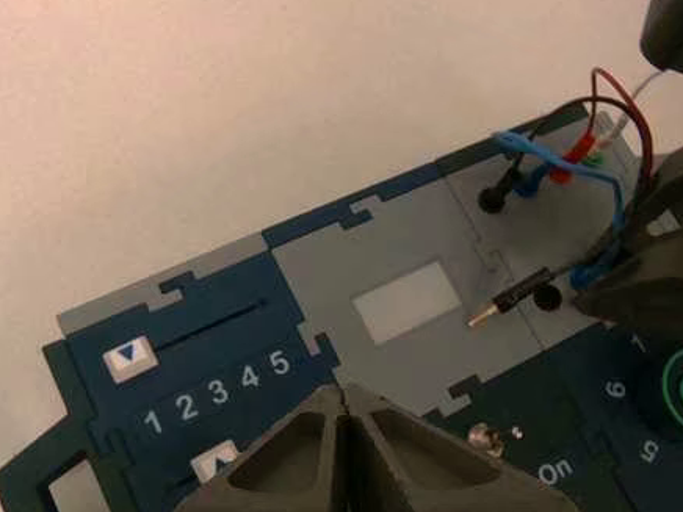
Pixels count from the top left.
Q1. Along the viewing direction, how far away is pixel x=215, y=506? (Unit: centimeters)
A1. It's about 8.1 centimeters away.

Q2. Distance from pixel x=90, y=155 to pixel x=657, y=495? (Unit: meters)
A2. It comes to 0.354 meters.

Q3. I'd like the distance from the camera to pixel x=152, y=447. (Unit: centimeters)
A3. That's 28.2 centimeters.

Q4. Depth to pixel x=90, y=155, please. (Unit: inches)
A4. Estimated at 15.6 inches.

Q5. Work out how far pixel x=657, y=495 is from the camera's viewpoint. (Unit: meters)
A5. That's 0.329 meters.

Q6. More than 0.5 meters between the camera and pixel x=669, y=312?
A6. No.

